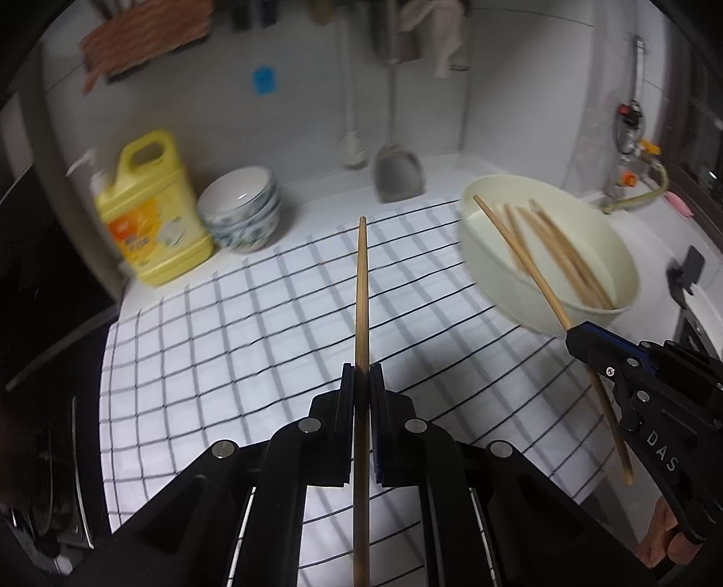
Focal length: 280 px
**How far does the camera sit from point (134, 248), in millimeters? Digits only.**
287

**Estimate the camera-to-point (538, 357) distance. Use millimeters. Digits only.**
258

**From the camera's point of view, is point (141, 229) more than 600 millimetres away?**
no

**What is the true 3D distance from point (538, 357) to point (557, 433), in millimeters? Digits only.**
89

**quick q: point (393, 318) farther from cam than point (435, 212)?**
no

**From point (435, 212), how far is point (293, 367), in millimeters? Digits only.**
310

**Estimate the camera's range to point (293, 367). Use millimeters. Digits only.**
267

